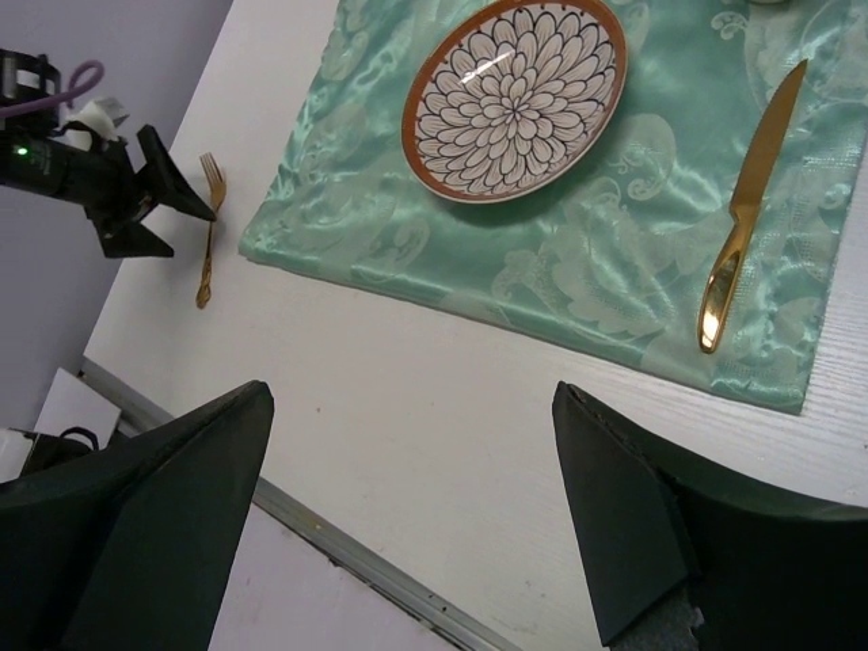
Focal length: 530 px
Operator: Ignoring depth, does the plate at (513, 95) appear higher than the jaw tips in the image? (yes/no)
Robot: Yes.
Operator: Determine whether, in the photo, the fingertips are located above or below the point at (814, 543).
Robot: The fingertips appear above the point at (814, 543) in the photo.
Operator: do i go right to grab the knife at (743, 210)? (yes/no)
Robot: Yes
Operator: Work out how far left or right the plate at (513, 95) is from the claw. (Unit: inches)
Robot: Probably 3.0 inches to the right.
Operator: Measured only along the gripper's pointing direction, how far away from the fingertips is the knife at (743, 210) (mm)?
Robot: Around 215 millimeters forward.
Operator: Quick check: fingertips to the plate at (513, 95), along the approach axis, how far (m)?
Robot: Roughly 0.389 meters.
